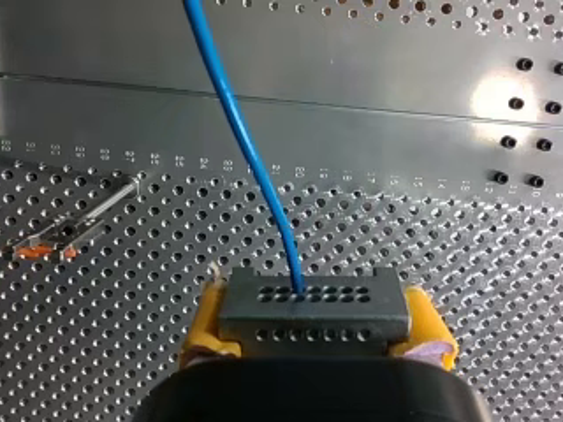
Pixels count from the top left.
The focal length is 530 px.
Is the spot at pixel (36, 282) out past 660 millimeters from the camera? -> no
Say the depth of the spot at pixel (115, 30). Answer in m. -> approximately 0.42 meters
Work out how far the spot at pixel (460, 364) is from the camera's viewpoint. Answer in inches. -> approximately 19 inches
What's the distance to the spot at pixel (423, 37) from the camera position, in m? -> approximately 0.41 meters
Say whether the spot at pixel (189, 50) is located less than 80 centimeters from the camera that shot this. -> yes
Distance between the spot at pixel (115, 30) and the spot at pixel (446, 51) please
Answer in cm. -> approximately 26 centimeters
